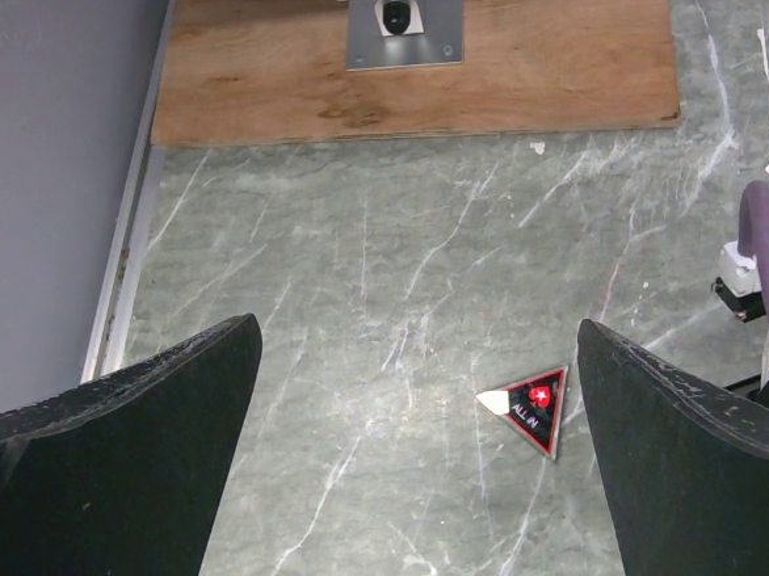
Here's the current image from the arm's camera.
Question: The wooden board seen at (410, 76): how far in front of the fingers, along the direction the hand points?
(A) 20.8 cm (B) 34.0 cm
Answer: (B)

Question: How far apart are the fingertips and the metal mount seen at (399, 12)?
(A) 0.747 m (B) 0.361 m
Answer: (B)

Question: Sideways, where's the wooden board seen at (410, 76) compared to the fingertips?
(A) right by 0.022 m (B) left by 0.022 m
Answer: (B)

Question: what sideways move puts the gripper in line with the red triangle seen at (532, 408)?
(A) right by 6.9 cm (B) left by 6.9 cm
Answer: (A)

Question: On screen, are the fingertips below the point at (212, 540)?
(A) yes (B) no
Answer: (B)

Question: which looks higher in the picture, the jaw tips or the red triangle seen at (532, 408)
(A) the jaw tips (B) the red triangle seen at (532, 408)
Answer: (A)

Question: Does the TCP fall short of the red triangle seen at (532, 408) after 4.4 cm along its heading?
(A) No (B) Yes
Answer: (B)

